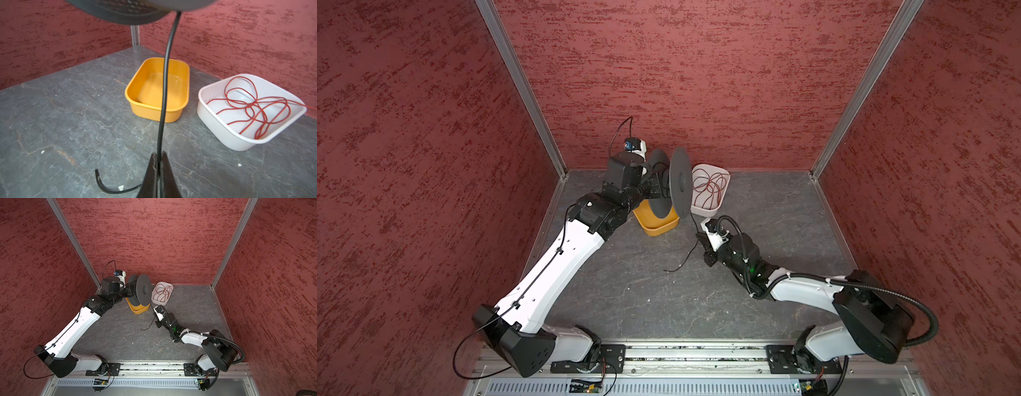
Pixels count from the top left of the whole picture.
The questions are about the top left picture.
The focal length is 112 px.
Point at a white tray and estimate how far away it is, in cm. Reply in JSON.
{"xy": [223, 134], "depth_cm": 24.0}
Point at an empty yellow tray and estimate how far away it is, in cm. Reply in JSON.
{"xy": [147, 89], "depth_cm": 39.8}
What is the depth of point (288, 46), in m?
0.314
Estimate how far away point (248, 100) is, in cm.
35.5
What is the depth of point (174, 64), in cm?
43.0
